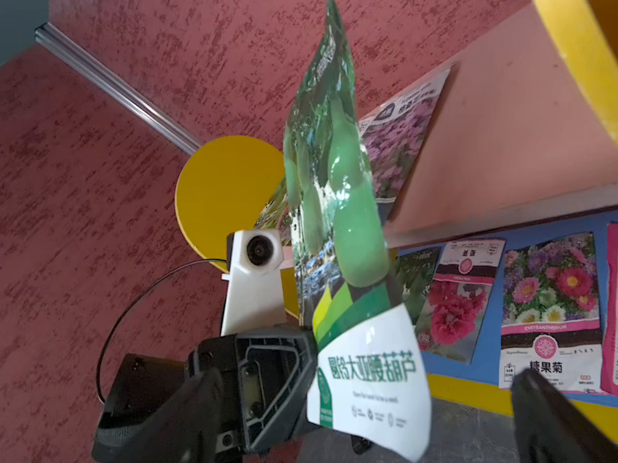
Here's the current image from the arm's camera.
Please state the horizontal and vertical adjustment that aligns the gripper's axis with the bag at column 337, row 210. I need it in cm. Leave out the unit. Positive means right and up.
(-1.1, 0.9)
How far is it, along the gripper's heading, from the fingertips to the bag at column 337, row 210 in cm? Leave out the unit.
7.7
